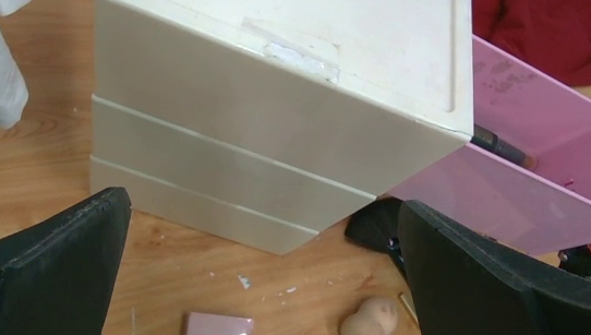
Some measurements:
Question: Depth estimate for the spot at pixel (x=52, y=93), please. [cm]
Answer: That's 39.1 centimeters.

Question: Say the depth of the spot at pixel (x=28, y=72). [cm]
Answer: Depth: 38.9 centimeters.

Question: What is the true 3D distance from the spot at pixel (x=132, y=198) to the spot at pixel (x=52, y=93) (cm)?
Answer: ~12.7 centimeters

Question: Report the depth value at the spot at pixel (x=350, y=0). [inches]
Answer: Its depth is about 8.7 inches.

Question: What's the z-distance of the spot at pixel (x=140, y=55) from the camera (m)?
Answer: Somewhere near 0.198 meters.

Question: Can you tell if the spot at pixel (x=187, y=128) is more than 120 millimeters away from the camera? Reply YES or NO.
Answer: YES.

